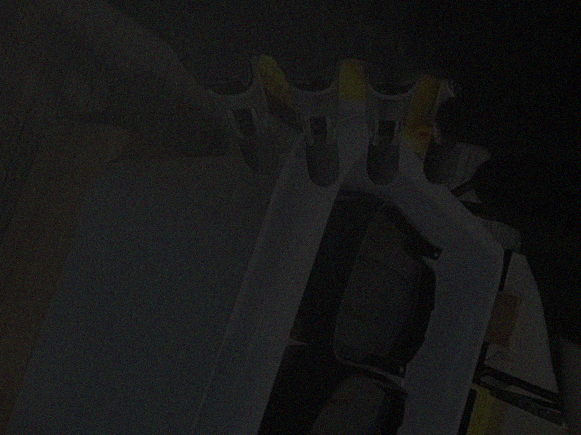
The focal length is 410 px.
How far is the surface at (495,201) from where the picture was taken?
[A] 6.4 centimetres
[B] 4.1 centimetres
[A] 6.4 centimetres
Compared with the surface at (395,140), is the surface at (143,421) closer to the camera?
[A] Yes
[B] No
[B] No
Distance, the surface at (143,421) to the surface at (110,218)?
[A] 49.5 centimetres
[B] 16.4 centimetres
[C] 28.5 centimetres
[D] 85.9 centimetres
[B] 16.4 centimetres
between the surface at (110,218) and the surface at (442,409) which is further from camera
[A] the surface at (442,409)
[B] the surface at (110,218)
[A] the surface at (442,409)
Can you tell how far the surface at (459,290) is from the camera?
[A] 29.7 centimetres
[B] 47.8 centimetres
[B] 47.8 centimetres
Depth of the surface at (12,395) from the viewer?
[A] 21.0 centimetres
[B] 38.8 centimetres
[B] 38.8 centimetres
